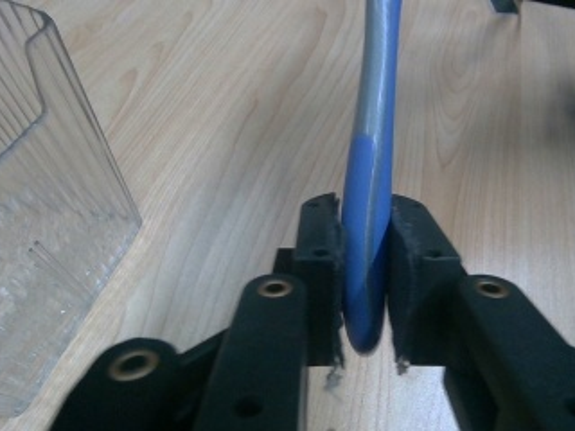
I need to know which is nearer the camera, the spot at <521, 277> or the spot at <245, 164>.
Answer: The spot at <521, 277> is in front.
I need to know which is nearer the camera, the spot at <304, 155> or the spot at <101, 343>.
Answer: The spot at <101, 343> is in front.
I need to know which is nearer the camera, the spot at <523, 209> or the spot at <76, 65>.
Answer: The spot at <523, 209> is in front.
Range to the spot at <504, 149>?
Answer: Depth: 23.5 cm.
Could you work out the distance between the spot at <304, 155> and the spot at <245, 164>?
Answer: The distance is about 3.6 cm.
